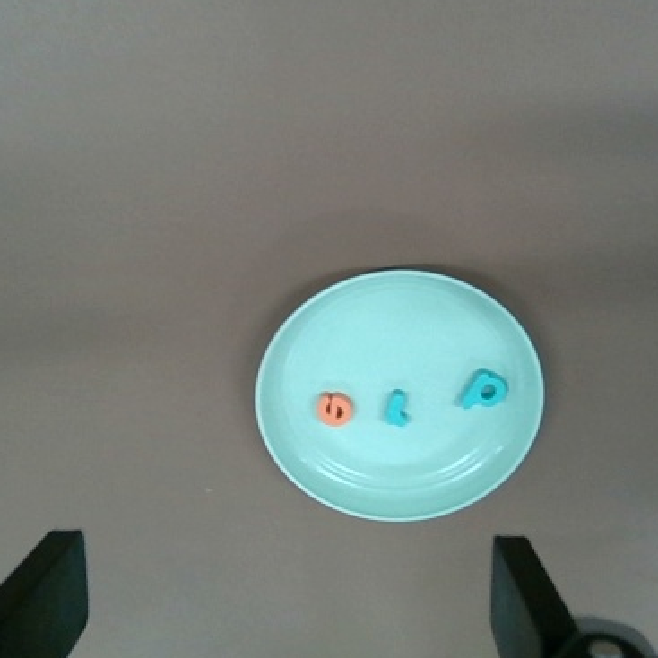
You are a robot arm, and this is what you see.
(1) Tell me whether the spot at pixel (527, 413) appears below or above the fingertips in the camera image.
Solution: above
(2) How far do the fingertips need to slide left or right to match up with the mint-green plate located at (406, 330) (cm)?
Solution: 5.8 cm right
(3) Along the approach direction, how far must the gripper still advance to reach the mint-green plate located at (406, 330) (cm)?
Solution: about 31.8 cm
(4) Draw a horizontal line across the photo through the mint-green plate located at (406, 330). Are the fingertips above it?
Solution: no
